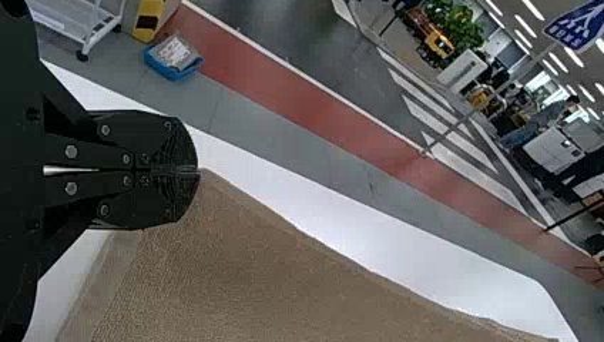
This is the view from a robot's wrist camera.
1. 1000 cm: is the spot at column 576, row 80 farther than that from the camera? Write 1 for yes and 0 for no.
0
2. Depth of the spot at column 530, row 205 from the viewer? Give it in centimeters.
512.8 cm, roughly.
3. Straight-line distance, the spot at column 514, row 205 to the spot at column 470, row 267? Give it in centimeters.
roughly 482.7 cm
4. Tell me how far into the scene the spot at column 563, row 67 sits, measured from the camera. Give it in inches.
263.2 in.
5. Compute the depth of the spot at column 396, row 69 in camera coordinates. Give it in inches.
I'd estimate 235.4 in.
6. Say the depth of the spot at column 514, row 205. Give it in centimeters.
452.9 cm or so.
